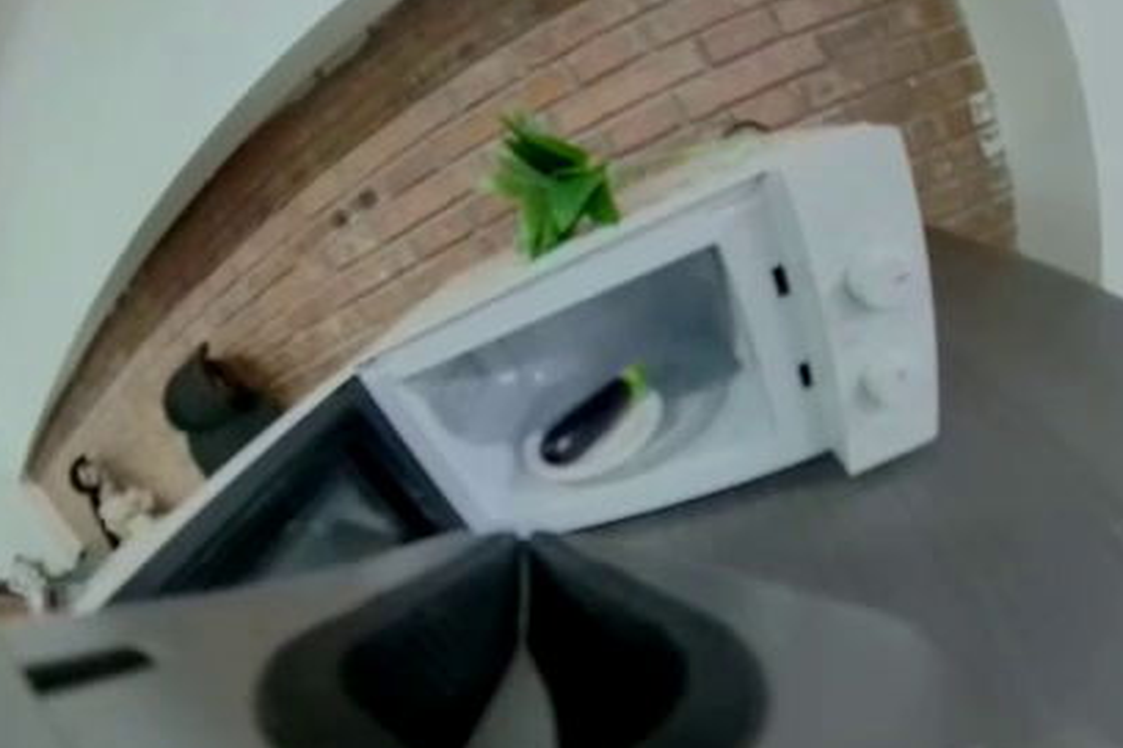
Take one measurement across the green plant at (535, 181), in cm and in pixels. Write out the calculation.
True size: about 8.1 cm
Endpoints: (501, 197), (591, 155)
Apparent size = sqrt((591 - 501)^2 + (197 - 155)^2) = 99 px
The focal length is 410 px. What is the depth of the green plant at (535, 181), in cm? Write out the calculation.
Depth = focal length * true size / apparent size = 410 * 8.1 / 99 = 33.5 cm
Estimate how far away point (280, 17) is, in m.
0.458
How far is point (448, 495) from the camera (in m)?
0.367
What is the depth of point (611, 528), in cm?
36.6
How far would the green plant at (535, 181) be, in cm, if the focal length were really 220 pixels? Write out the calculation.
Depth = focal length * true size / apparent size = 220 * 8.1 / 99 = 18.0 cm
